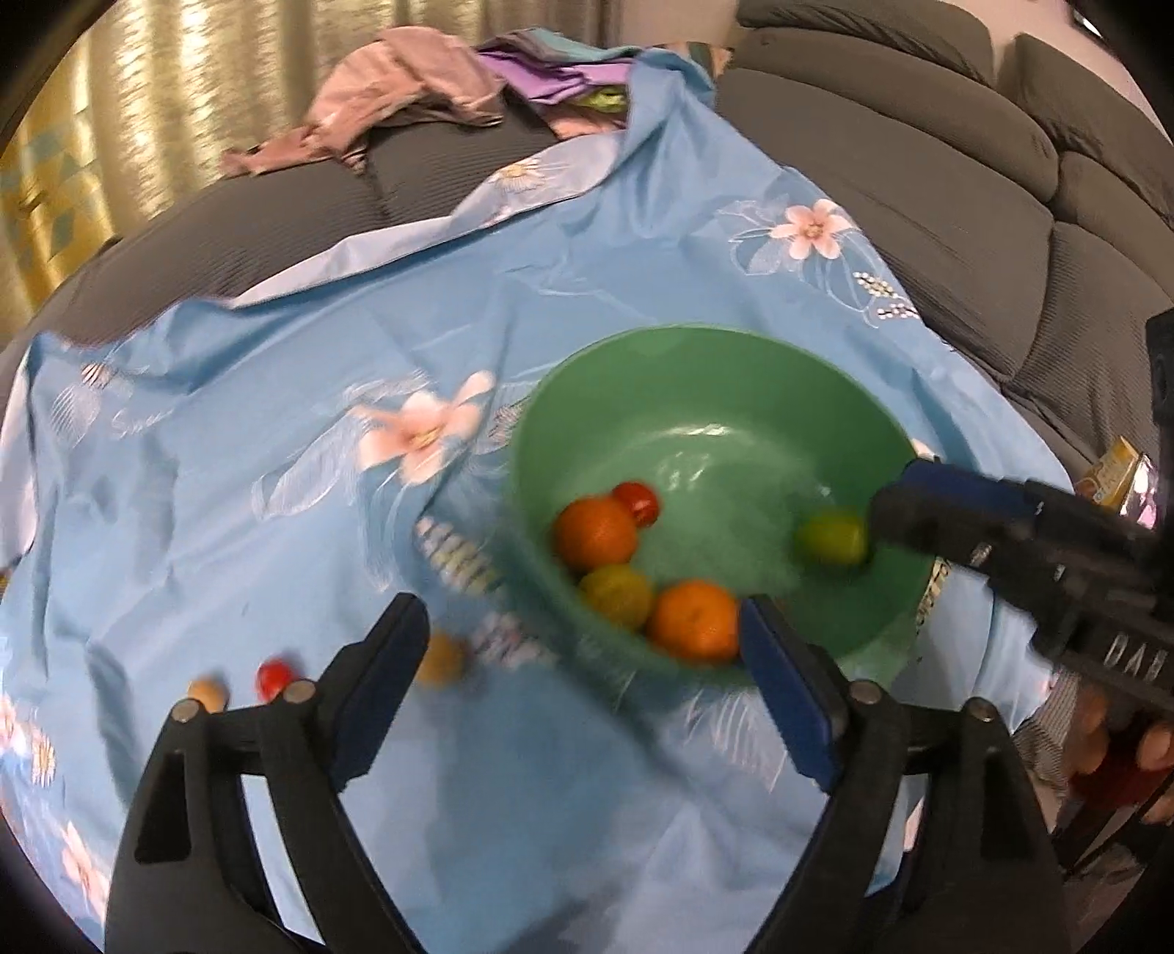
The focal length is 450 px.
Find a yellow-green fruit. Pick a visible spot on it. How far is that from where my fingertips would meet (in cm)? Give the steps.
Where the fingertips would meet: at (587, 596), depth: about 13.1 cm
Yellow-green fruit: at (617, 596), depth: about 18.4 cm
Ahead = object depth - fingertip depth = 18.4 - 13.1 = 5.3 cm
Right of the fingertips: about 1.2 cm
Down from the fingertips: about 1.4 cm
Distance = sqrt(ahead^2 + right^2 + down^2) = sqrt(5.3^2 + 1.2^2 + 1.4^2) = 5.6 cm
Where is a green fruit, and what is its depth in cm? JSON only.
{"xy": [831, 538], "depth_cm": 21.1}
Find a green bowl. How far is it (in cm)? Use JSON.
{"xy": [705, 382], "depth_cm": 27.1}
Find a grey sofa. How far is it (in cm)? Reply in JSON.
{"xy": [918, 184], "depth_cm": 43.6}
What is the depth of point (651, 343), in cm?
25.2
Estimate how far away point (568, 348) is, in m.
0.36
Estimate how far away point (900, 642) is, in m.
0.13
